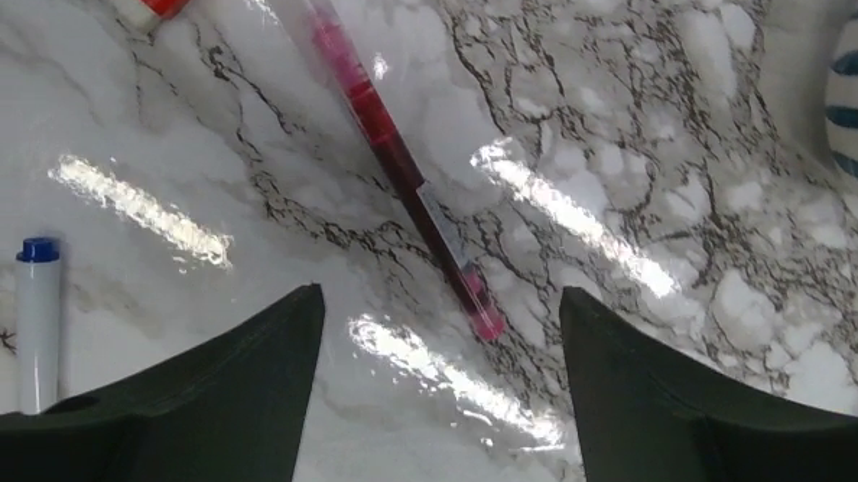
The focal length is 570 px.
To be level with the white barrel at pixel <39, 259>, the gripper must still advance one centimetre.
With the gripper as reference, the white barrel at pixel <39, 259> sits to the left.
